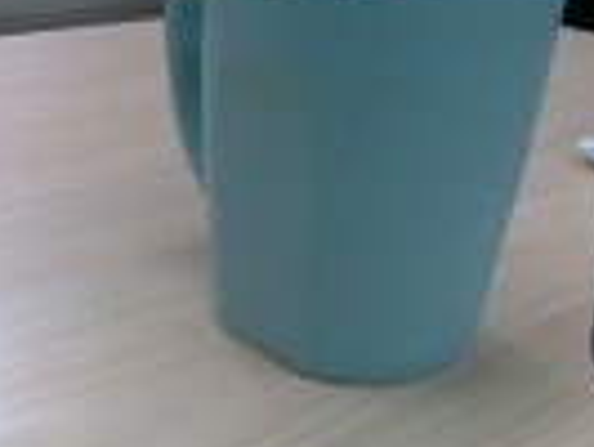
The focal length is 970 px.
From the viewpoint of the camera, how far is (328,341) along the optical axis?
0.799 feet

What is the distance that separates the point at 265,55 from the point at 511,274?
0.443 feet

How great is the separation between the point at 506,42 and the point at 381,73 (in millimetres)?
28

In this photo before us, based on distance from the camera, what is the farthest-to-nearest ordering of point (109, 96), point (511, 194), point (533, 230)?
point (109, 96), point (533, 230), point (511, 194)

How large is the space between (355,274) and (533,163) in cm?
20.4

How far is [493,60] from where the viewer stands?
214 millimetres

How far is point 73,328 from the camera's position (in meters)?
0.260

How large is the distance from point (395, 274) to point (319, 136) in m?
0.040

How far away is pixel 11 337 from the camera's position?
251mm

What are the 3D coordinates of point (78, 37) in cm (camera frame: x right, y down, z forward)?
(-12.8, -10.8, 55.1)

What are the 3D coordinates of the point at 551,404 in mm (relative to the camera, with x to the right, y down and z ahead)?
(60, 43, 253)

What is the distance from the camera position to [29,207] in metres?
0.328

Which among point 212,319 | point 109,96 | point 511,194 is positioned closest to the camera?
point 511,194

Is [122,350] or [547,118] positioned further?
[547,118]

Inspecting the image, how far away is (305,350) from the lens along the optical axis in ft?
0.809

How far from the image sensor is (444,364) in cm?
25.9

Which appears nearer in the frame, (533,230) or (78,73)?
(533,230)

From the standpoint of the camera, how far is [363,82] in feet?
0.689

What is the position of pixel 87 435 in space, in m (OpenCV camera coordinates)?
(-0.048, 0.048, 0.218)

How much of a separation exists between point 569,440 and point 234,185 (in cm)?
9.7

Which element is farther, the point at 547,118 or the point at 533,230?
the point at 547,118

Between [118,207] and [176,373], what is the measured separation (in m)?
0.105

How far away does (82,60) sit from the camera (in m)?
0.506
